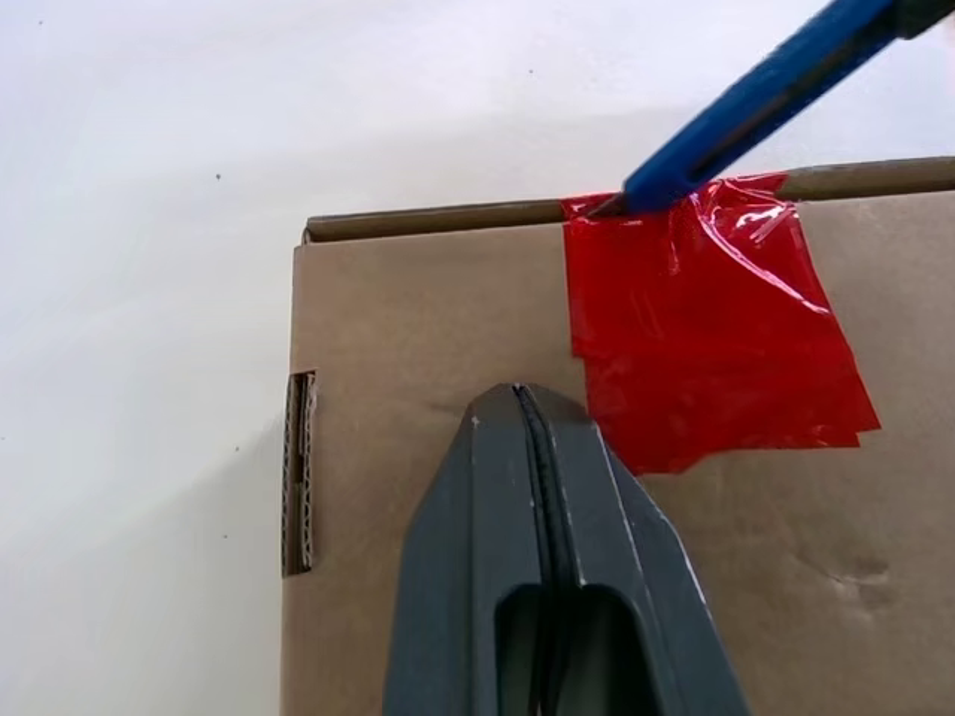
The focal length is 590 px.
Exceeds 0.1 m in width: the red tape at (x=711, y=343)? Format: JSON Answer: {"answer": false}
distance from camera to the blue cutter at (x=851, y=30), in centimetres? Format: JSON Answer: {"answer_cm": 8.5}
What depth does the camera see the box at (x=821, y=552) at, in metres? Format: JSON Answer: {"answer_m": 0.091}
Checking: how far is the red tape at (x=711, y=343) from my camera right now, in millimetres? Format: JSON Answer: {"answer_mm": 104}
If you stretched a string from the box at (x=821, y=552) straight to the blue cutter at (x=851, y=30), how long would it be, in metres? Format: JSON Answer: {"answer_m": 0.078}
